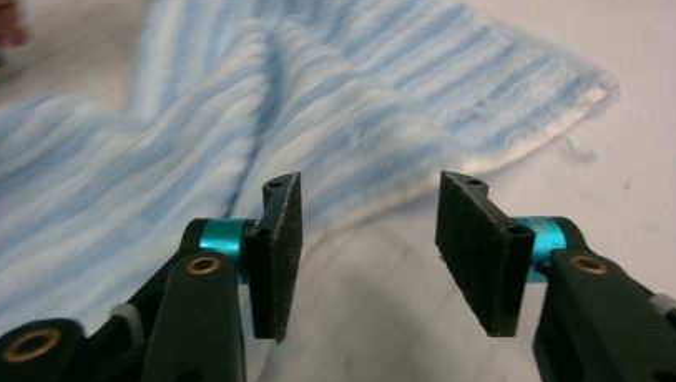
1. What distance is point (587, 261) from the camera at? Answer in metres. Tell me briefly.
The depth of point (587, 261) is 0.067 m.
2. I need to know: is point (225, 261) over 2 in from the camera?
Yes.
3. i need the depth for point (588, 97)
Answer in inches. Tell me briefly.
From the viewpoint of this photo, point (588, 97) is 6.3 in away.
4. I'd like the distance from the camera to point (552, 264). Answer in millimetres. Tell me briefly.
Point (552, 264) has a depth from the camera of 68 mm.
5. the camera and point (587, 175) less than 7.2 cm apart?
No.
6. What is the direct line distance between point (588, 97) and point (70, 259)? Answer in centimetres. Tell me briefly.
The distance of point (588, 97) from point (70, 259) is about 21.1 cm.
